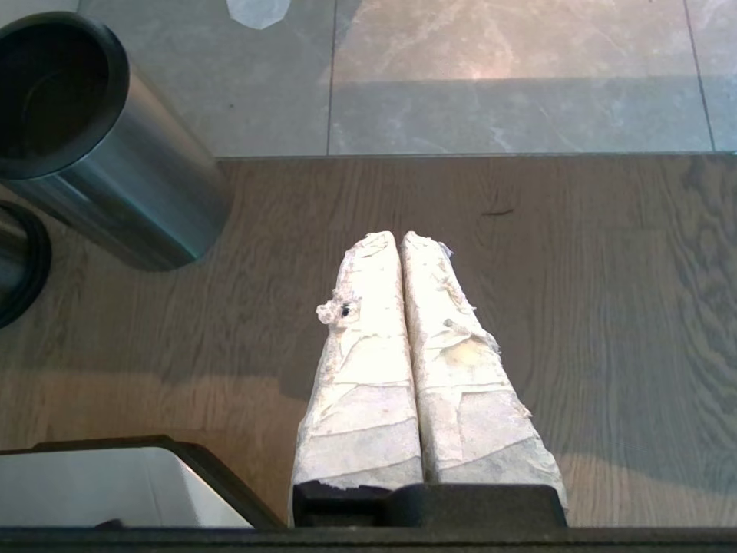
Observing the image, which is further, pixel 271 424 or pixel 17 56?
pixel 271 424

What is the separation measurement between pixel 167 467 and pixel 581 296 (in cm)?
60.1

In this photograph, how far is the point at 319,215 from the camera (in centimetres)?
80.9

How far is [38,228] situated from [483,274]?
0.726 m

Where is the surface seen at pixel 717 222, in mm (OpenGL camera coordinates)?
(534, 83, -770)

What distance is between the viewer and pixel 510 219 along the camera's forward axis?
2.585 feet

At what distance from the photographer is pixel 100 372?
29.76 inches

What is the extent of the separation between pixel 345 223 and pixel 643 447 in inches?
21.25

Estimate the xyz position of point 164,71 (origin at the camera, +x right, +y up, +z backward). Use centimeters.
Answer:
(-37.7, 37.8, -90.6)

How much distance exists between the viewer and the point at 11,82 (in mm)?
589

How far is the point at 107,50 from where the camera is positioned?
0.540m

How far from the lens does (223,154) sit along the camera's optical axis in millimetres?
851

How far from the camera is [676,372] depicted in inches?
28.18

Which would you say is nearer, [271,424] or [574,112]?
[271,424]

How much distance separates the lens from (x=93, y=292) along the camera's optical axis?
79.3cm

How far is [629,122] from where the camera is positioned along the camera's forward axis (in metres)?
0.825

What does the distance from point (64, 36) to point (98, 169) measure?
177 millimetres

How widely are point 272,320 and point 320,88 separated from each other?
0.421 meters

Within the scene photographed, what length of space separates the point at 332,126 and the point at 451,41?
0.881 feet

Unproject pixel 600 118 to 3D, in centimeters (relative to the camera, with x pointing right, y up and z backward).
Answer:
(38.4, 26.1, -83.0)

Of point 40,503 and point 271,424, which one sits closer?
point 40,503

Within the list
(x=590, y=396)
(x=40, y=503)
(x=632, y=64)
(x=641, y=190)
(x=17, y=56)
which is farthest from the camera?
(x=632, y=64)

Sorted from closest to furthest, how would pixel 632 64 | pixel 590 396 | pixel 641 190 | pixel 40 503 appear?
pixel 40 503 → pixel 590 396 → pixel 641 190 → pixel 632 64
